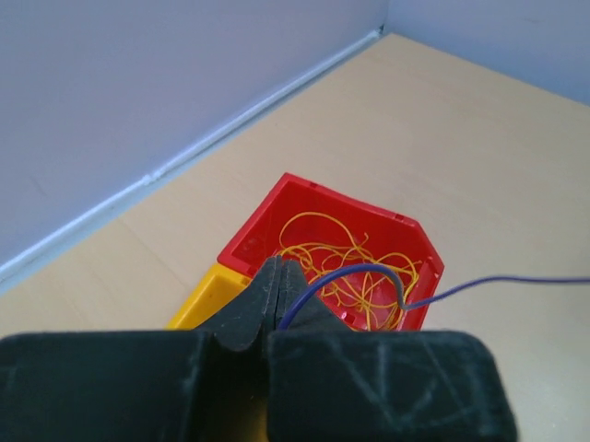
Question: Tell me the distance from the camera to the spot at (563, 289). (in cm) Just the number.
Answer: 36.9

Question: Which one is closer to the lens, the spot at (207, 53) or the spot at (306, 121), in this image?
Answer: spot at (207, 53)

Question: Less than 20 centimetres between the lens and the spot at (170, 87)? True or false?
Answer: false

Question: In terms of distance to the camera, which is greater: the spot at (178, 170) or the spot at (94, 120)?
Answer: spot at (178, 170)

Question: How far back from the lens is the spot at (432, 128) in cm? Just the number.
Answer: 52.3

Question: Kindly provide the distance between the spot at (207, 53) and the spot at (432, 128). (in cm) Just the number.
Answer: 32.7

